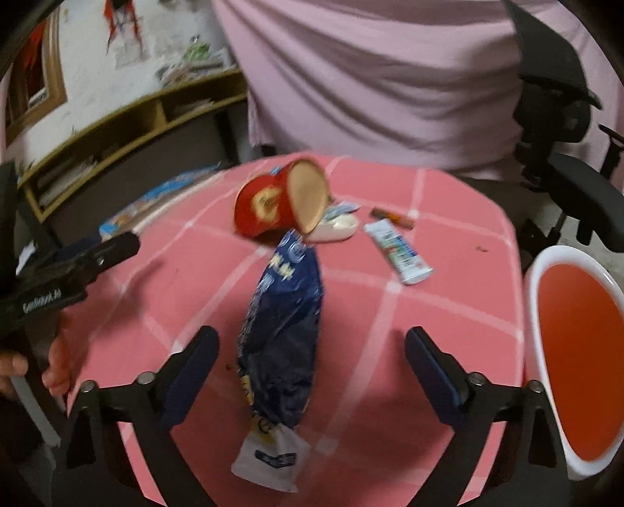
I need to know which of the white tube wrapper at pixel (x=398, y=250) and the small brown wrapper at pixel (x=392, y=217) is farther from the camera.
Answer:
the small brown wrapper
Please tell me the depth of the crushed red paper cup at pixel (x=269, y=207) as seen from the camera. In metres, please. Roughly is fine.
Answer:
0.16 m
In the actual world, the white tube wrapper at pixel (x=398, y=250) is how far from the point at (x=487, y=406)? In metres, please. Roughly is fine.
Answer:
0.13 m
